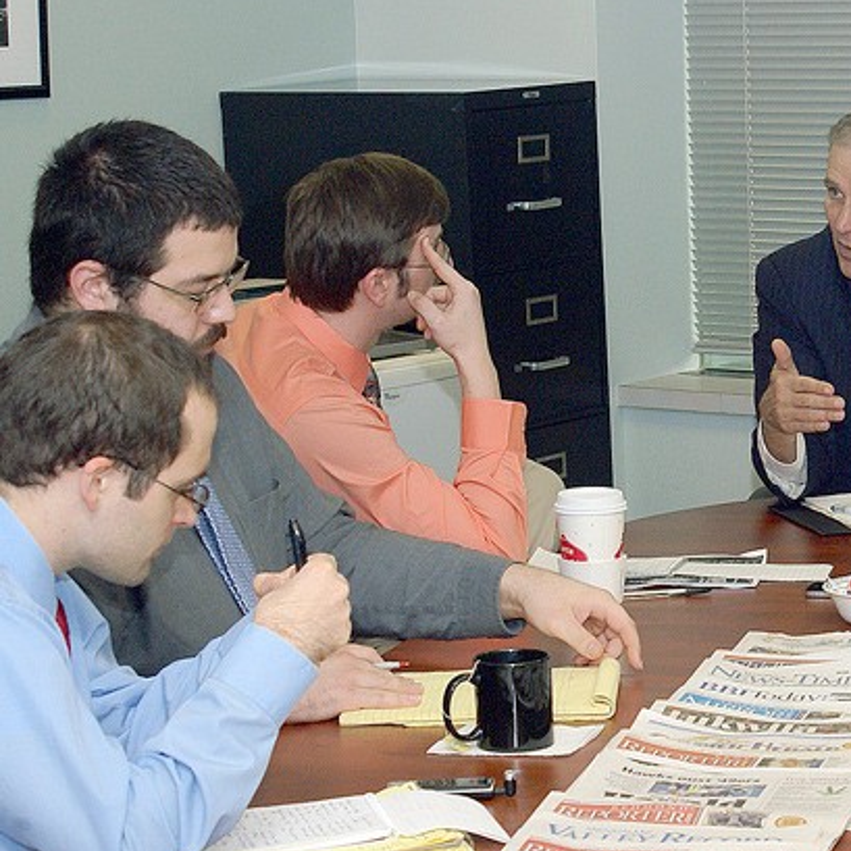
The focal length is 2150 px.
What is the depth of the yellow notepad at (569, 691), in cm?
245.7
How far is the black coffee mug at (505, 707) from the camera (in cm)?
228.7
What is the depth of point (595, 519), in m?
2.838
